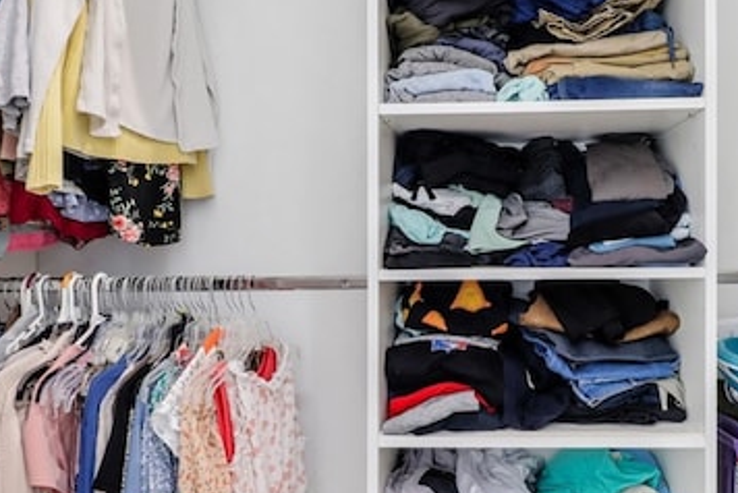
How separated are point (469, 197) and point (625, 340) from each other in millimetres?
427

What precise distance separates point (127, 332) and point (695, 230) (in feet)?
3.86

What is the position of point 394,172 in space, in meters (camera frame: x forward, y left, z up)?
(1.46, -0.06, 0.15)

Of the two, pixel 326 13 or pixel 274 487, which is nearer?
pixel 274 487

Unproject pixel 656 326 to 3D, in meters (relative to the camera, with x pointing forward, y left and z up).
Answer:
(1.34, -0.59, -0.16)

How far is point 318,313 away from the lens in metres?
1.74

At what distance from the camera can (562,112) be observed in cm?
127

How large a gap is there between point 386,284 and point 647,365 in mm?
555

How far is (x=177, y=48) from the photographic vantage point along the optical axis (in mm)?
1614

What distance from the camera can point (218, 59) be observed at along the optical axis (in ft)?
5.88

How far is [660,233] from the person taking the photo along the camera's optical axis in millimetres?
1258

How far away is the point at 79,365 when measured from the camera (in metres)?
1.44

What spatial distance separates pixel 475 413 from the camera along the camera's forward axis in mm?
1311

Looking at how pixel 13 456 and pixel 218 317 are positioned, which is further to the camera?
pixel 218 317

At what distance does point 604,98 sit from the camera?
1.25 meters

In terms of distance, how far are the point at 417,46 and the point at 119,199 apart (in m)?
0.69

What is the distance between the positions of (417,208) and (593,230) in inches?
13.8

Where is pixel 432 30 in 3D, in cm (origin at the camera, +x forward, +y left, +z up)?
(144, -14, 45)

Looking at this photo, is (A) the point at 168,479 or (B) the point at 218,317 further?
(B) the point at 218,317

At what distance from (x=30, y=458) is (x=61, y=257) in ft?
2.15

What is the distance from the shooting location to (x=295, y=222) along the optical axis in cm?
176
